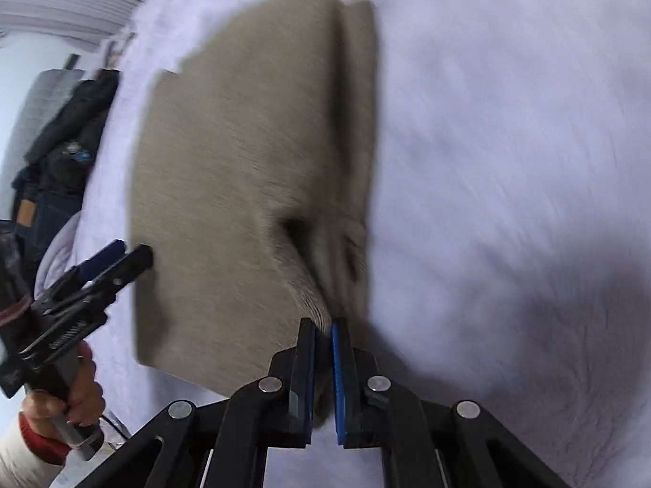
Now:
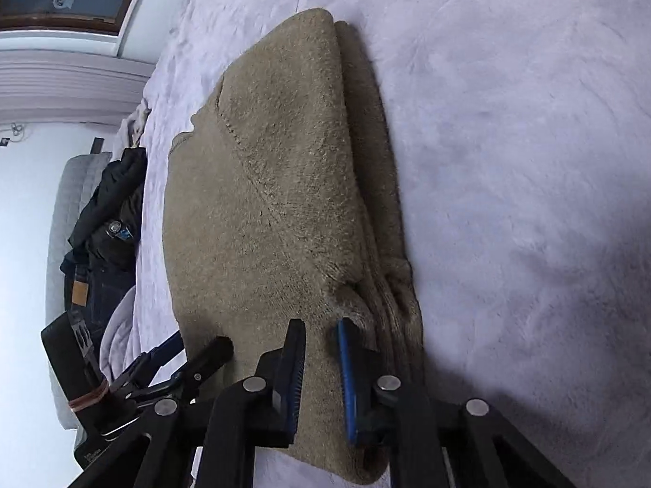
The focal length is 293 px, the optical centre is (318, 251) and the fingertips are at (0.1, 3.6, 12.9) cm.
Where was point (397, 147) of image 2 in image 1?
[386, 124]
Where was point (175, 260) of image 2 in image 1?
[129, 190]
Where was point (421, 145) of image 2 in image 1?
[410, 130]
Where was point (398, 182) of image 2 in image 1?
[375, 154]
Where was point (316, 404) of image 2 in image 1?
[234, 330]
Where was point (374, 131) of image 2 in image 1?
[367, 104]
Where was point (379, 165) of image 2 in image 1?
[361, 134]
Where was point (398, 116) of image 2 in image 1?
[395, 97]
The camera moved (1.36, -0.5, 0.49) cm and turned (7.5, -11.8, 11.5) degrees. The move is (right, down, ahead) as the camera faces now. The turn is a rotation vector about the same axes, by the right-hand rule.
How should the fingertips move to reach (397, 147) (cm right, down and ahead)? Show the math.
Match in image 1: (386, 124)
Lens distortion: small
With the camera's turn undone = (386, 124) rotated by (-7.5, 11.8, -11.5) degrees = (424, 144)
Shift in x = 424 - 397 = 27 px
Pixels from centre = 424 - 318 = 106 px
Depth = (focal length * move right - pixels from centre * move ahead) / shift = (293 * 1.36 - 106 * 0.49) / 27 = (398.48 - 51.94) / 27 = 346.54 / 27 = 12.8 cm
Right of the camera ≈ 3.7 cm
Down from the camera ≈ -4.9 cm
Offset = (right, down, depth) - fingertips = (3.7, -4.9, 12.8) - (0.1, 3.6, 12.9) = (3.6, -8.5, -0.1) cm
Between the fingers? no
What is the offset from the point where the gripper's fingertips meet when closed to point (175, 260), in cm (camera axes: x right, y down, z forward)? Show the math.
Match in image 1: (129, 190)
Lens distortion: too large to triangulate
Depth ≈ 23.2 cm
Right of the camera ≈ -12.4 cm
Down from the camera ≈ 0.8 cm
Offset = (right, down, depth) - fingertips = (-12.4, 0.8, 23.2) - (0.1, 3.6, 12.9) = (-12.5, -2.8, 10.3) cm
Between the fingers? no
